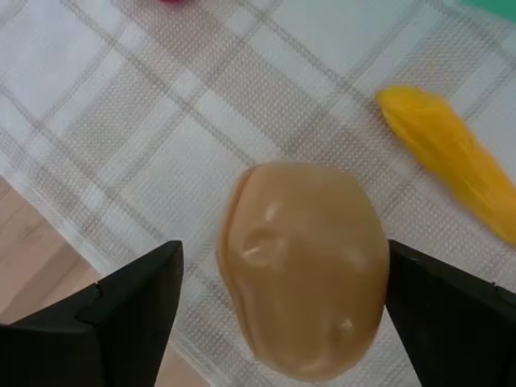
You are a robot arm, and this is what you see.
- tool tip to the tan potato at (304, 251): 1.0 inches
